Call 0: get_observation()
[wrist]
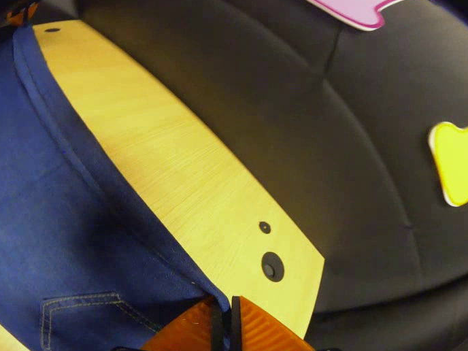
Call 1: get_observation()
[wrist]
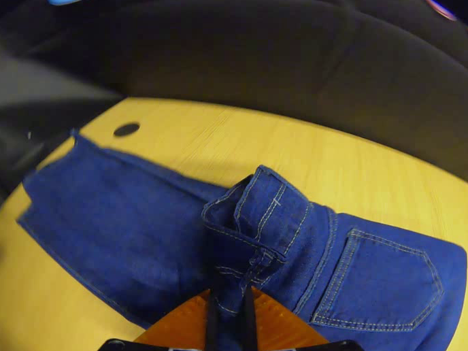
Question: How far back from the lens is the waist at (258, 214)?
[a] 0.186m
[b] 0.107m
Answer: a

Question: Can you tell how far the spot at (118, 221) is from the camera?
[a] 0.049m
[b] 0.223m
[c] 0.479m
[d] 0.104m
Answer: b

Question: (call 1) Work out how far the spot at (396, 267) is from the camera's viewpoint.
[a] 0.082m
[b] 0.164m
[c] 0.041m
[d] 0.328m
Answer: b

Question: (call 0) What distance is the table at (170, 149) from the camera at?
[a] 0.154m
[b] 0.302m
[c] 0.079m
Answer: b

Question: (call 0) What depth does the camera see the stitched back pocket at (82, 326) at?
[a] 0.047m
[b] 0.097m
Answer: b

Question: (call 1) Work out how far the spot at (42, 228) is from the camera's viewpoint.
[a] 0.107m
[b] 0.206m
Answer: b

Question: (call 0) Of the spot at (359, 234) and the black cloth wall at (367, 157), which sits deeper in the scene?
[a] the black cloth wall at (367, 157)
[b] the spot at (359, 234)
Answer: b

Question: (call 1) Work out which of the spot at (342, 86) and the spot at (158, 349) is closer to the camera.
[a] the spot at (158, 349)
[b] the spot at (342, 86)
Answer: a

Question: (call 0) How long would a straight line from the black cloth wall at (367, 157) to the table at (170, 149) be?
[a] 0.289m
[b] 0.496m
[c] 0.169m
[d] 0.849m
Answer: a

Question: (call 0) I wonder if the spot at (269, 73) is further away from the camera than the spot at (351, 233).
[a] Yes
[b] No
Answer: b

